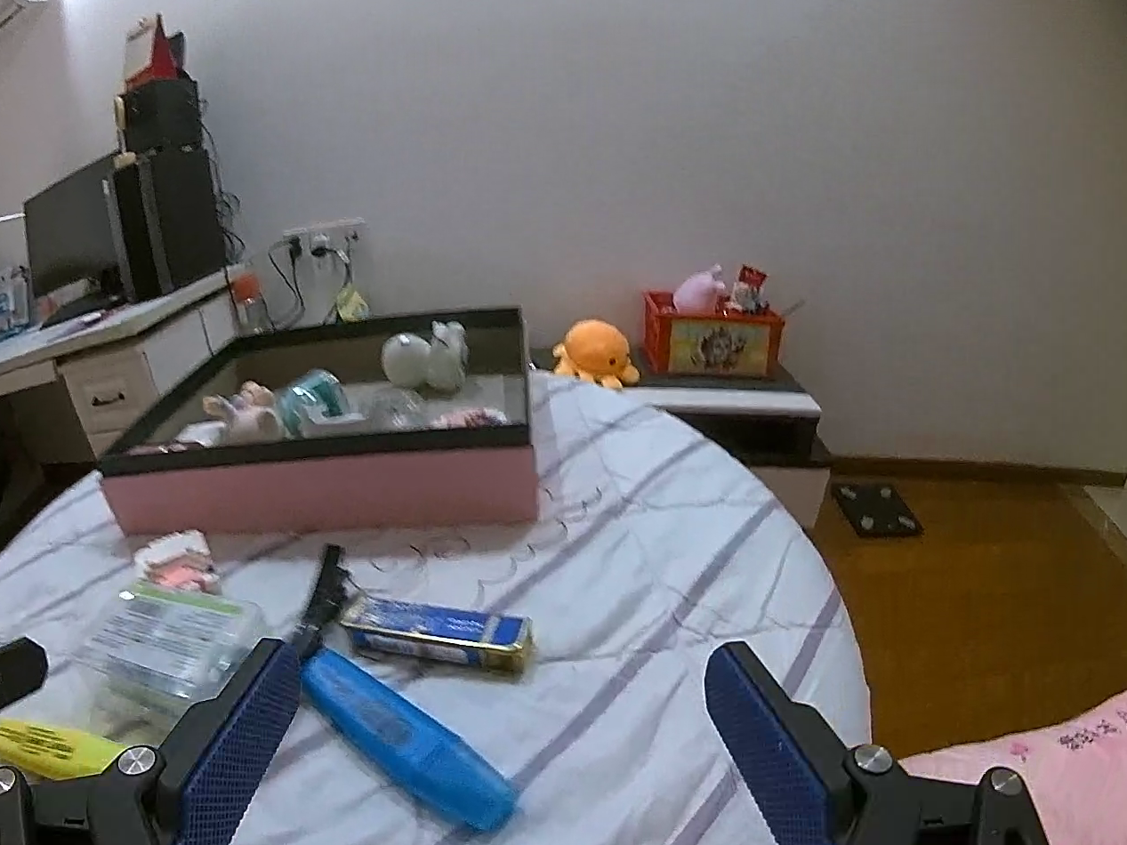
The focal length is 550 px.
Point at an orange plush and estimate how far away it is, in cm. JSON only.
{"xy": [596, 350], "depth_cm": 113.8}
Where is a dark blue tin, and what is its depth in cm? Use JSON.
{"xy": [439, 635], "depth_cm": 21.3}
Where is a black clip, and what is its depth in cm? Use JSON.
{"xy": [324, 591], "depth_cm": 23.3}
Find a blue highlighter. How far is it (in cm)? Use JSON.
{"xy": [408, 728], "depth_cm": 17.6}
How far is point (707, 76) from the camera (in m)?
0.985
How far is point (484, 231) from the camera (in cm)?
128.1
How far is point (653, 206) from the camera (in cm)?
120.3
